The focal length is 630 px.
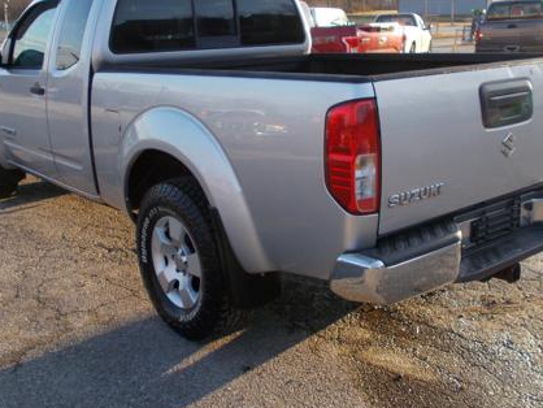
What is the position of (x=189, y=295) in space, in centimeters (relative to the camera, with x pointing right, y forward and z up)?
(-46, 357, -51)

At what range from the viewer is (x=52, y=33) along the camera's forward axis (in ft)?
15.4

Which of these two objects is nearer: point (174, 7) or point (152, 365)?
point (152, 365)

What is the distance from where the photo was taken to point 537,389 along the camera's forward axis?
3.10 meters

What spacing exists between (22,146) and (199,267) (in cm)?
274

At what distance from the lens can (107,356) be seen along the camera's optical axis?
3.47 metres

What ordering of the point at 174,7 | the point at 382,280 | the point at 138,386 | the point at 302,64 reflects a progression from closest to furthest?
1. the point at 382,280
2. the point at 138,386
3. the point at 174,7
4. the point at 302,64

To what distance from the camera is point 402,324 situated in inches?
147

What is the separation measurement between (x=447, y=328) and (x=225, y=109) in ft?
5.88

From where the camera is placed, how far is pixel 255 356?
3449mm

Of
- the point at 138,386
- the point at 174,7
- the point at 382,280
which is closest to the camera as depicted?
the point at 382,280

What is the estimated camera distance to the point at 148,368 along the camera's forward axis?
132 inches

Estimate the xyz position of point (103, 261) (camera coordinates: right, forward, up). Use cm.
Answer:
(-126, 477, -43)

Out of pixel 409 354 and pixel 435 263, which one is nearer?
pixel 435 263

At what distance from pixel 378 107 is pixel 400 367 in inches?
56.8

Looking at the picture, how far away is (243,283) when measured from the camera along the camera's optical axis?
322cm

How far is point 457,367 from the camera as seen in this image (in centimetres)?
329

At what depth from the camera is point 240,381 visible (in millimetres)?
3225

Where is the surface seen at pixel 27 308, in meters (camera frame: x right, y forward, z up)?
(-1.55, 4.06, -0.66)

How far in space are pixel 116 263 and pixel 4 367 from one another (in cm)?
144

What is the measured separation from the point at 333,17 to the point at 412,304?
20288 millimetres

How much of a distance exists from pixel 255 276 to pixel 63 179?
228 cm

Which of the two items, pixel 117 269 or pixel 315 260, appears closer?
pixel 315 260
